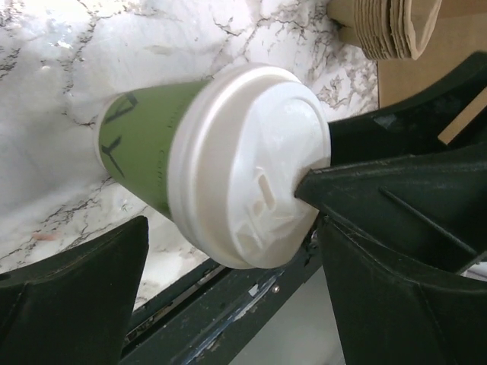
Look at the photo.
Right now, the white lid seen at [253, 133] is 2.3 in from the gripper tips.
